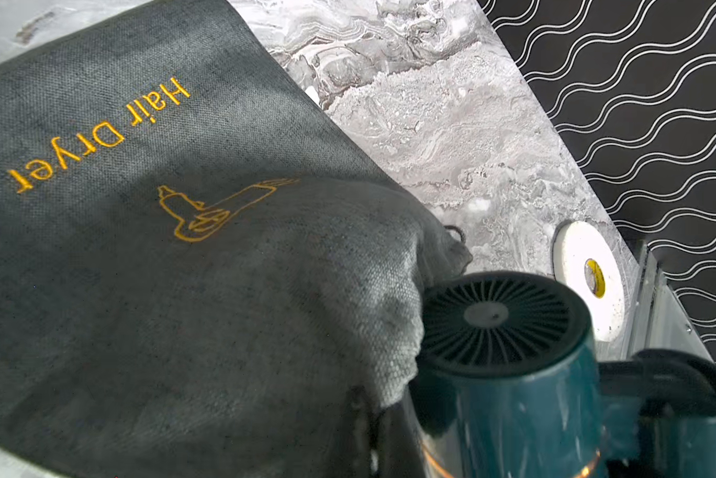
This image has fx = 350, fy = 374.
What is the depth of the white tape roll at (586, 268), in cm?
40.0
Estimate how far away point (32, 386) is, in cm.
13.3
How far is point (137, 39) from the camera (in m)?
0.190
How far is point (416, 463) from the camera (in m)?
0.068
